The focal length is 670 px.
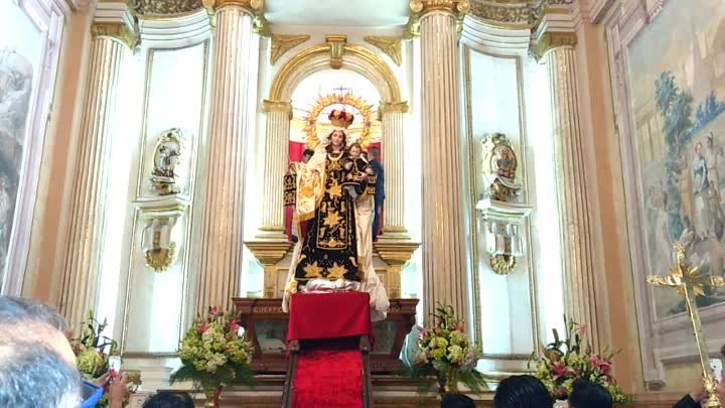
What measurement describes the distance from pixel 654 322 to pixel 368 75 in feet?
18.3

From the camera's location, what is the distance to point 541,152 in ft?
33.0

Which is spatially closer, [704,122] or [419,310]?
[704,122]

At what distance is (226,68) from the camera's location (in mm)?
9156

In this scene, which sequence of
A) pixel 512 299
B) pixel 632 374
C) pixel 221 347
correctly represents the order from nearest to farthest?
pixel 221 347 < pixel 632 374 < pixel 512 299

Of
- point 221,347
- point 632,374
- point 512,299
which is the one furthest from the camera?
point 512,299

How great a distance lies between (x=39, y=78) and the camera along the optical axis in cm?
841

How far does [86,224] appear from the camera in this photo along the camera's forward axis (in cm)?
876

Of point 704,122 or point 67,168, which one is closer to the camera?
point 704,122

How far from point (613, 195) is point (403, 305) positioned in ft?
10.9

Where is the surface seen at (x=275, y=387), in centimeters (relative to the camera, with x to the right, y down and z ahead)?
(-98, 206, 749)

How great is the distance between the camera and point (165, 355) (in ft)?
29.6

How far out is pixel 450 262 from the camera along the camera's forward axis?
27.7 feet

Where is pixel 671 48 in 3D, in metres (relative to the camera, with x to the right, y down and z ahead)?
(3.38, -1.70, 7.30)

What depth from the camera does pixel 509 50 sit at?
10.5 meters

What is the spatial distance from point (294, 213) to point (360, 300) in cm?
174

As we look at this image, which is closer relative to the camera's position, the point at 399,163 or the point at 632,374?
the point at 632,374

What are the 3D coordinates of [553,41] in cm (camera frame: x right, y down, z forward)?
(277, -235, 967)

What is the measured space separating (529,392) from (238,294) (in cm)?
639

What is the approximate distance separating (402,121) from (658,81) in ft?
12.8

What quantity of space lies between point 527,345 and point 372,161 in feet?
11.1

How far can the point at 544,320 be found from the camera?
9.37 m

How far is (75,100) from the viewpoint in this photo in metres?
9.15
